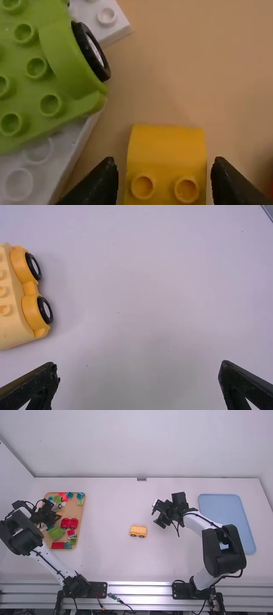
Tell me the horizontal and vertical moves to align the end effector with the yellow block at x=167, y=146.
Right: 0.1 inches, then up: 0.5 inches

